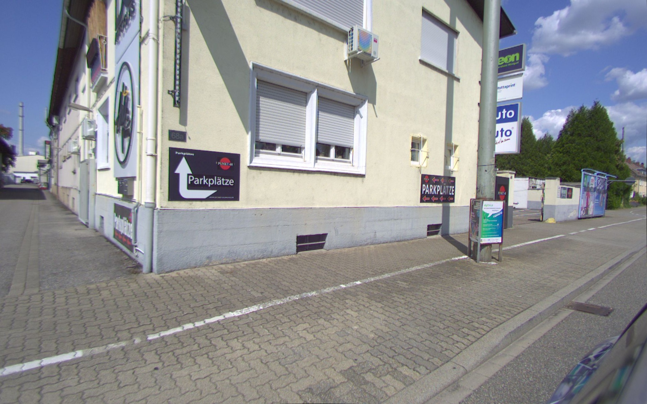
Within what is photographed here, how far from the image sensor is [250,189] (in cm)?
612

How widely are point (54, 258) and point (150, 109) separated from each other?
3.52 m

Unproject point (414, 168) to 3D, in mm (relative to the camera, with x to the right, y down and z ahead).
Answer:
(2675, -797, 9365)

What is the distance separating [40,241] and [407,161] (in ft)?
30.7

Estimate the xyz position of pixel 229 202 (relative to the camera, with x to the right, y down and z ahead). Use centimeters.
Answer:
(-157, 8, 585)

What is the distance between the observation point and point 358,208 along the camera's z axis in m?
7.90

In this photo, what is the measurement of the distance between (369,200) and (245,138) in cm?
352

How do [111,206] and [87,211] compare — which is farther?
[87,211]

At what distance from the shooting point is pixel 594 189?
74.1 ft

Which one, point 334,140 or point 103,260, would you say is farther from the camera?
point 334,140

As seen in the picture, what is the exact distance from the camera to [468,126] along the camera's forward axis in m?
11.3

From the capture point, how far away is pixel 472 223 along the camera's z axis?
743cm

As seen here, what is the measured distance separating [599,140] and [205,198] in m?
53.6

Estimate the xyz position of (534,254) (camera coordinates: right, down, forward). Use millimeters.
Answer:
(5149, 1287, 8009)

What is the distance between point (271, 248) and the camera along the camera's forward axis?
6352 mm

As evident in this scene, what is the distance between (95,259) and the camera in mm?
6078

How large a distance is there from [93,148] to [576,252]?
46.7 ft

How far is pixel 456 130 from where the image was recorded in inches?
424

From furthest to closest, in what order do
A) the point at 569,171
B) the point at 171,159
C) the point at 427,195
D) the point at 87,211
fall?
the point at 569,171 → the point at 87,211 → the point at 427,195 → the point at 171,159

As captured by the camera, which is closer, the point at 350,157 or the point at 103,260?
the point at 103,260

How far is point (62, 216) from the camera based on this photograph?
47.5 feet

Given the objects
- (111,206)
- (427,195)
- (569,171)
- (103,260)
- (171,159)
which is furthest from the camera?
(569,171)

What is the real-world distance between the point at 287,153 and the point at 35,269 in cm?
464
